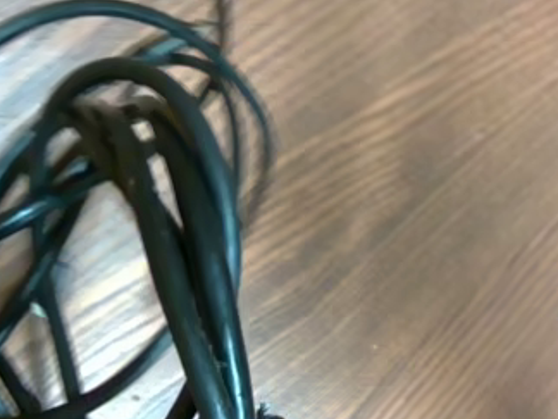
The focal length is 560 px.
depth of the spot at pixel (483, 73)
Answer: Approx. 42.3cm.
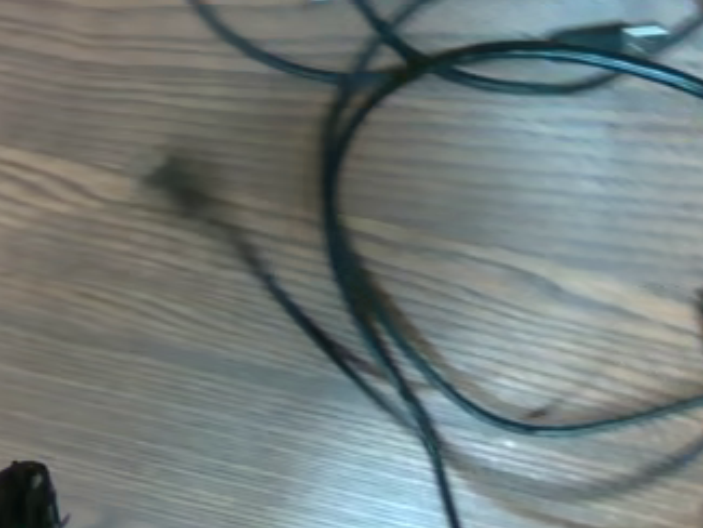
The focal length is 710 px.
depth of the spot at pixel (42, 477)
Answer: Approx. 9.6cm.
